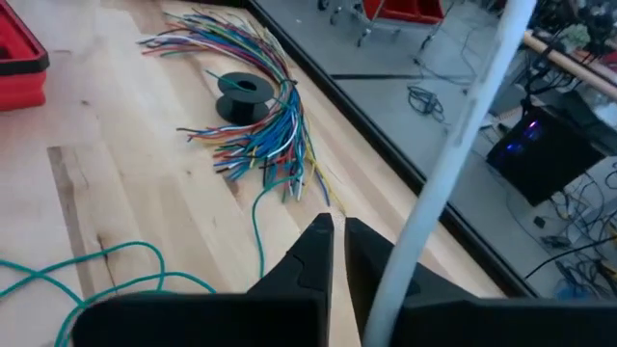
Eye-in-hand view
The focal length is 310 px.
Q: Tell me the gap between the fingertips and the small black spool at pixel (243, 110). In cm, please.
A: approximately 29.5 cm
